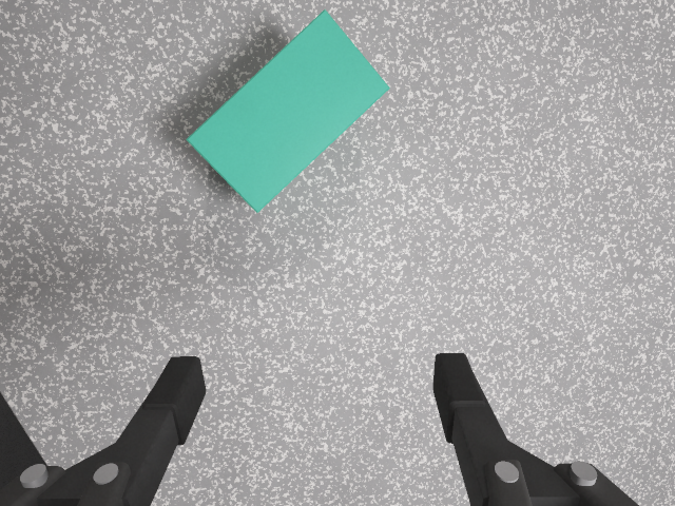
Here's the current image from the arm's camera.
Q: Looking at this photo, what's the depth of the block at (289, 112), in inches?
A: 8.9 in.
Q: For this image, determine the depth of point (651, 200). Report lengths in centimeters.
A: 35.2 cm.
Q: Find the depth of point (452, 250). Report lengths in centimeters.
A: 33.5 cm.
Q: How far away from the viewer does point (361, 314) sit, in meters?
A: 0.331 m.
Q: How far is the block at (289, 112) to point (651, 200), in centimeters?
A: 30.8 cm.
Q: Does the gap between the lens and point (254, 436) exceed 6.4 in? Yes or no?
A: Yes.
